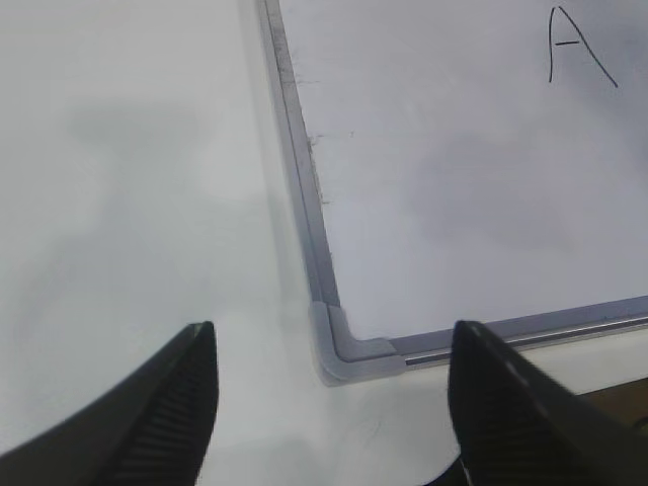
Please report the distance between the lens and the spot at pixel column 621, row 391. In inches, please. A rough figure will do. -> 11 inches
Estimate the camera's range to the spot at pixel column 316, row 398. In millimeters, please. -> 256 millimeters
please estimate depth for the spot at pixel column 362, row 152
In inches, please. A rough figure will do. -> 13 inches
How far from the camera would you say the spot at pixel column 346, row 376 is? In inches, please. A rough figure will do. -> 10 inches
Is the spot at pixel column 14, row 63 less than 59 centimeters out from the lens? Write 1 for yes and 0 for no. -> 1
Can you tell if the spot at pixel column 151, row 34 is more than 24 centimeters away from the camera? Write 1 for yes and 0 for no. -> 1
